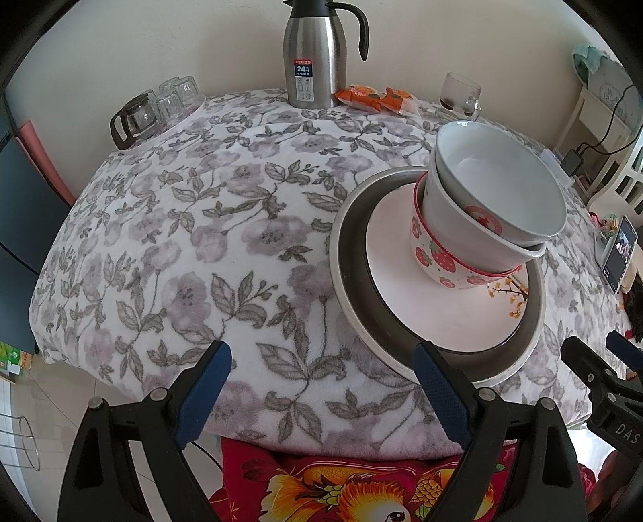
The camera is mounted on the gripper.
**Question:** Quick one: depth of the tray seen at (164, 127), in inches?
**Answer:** 16.3

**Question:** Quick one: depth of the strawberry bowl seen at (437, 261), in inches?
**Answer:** 6.7

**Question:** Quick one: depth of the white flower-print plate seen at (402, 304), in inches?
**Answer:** 7.2

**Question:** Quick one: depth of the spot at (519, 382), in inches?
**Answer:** 7.5

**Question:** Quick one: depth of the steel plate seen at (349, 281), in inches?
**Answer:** 7.4

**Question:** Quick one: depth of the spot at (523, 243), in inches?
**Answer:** 4.4

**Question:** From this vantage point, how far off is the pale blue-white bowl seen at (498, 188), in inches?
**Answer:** 5.7

